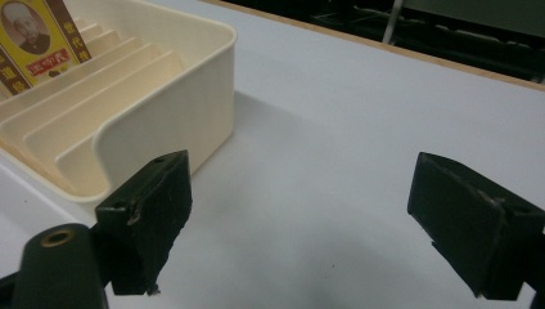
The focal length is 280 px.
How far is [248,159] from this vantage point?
9.29 inches

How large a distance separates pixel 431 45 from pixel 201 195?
1.85 metres

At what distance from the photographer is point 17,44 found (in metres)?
0.17

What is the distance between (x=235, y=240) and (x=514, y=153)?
9.85 inches

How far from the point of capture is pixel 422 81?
313 mm

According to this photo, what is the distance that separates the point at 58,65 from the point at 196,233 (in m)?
0.16

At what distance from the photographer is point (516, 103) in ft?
0.94

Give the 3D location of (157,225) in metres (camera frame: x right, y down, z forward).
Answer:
(-0.029, 0.018, 0.071)

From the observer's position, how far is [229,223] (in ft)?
0.65

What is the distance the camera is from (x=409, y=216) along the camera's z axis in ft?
0.66

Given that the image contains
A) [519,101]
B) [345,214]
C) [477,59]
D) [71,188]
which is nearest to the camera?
[71,188]

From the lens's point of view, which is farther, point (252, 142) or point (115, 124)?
point (252, 142)

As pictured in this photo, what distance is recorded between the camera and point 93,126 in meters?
0.19

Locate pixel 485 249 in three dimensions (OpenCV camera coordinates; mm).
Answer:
(50, 22, 65)

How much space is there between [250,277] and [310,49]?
28.7cm

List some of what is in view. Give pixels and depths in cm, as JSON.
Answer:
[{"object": "tray", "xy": [160, 108], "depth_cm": 14.9}, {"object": "card box", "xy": [35, 39], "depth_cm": 18.1}]

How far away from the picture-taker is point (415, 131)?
259mm

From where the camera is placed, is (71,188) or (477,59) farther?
(477,59)
